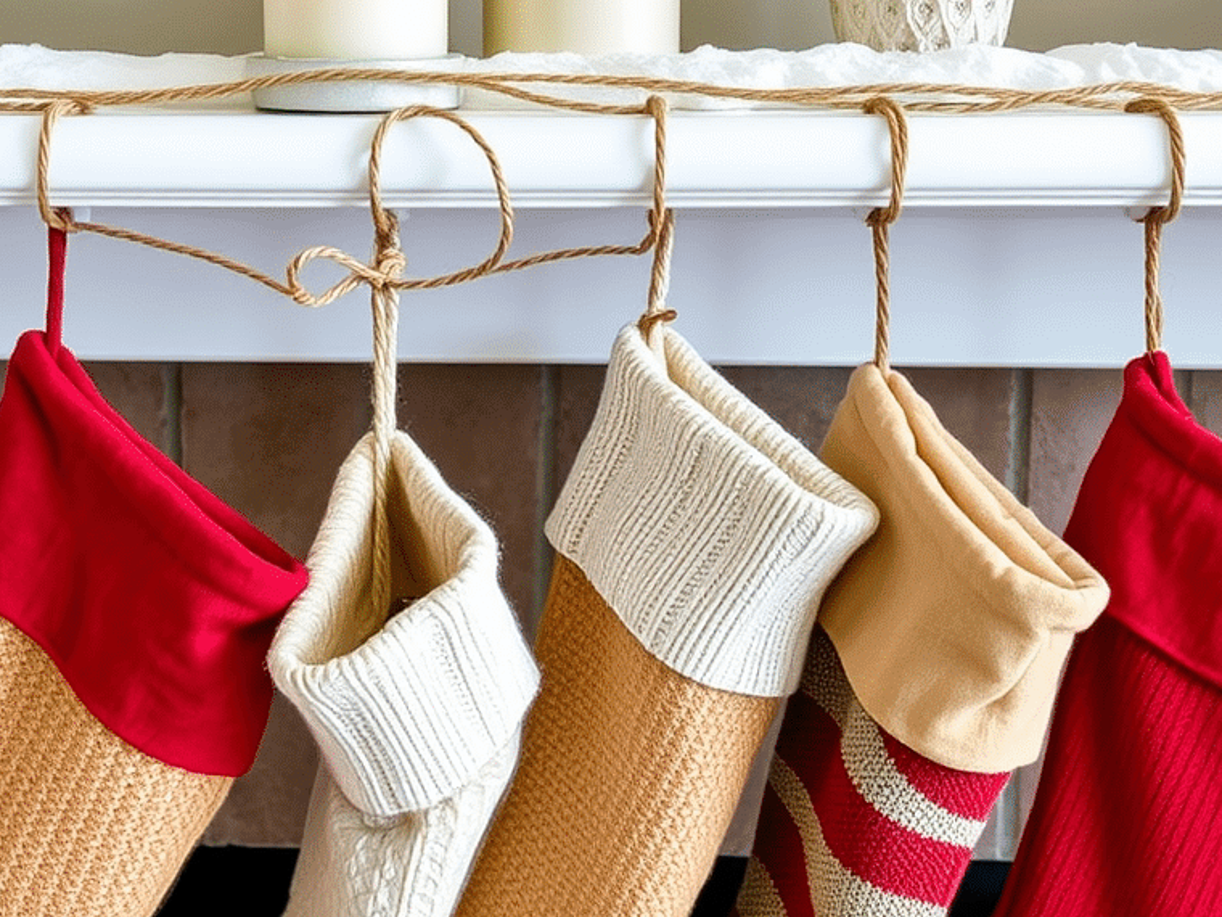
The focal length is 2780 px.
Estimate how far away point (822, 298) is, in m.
1.45
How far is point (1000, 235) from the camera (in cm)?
143.6
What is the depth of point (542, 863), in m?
1.35
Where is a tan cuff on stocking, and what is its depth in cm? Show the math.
Position in the image: (947, 589)
Edge pixels: (872, 364), (1010, 766)
Apparent span = √((1010 - 872)² + (766 - 364)²) = 425 px
Actual span ≈ 19.1 cm
Depth = focal length × actual span / apparent span = 2780 × 19.1 / 425 = 124.9 cm
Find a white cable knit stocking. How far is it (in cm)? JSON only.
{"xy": [393, 830], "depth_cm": 128.2}
